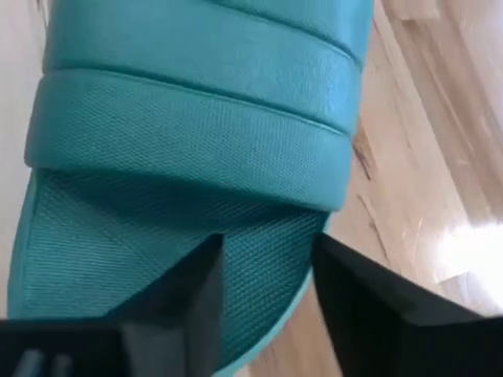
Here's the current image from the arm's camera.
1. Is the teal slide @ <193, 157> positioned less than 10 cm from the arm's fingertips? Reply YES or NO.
YES.
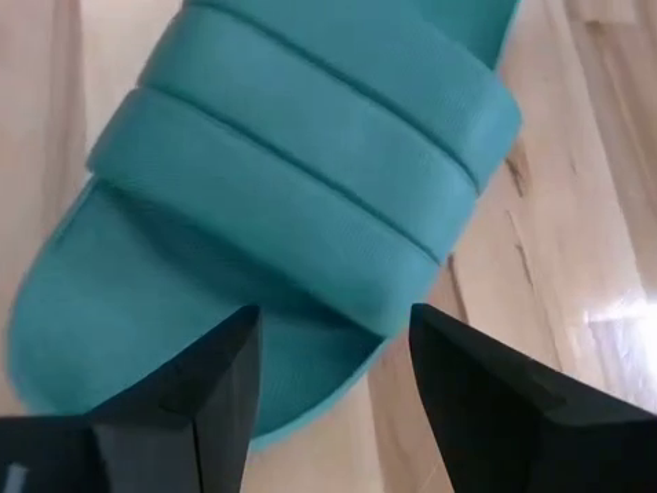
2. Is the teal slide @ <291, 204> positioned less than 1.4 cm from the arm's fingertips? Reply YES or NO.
NO.
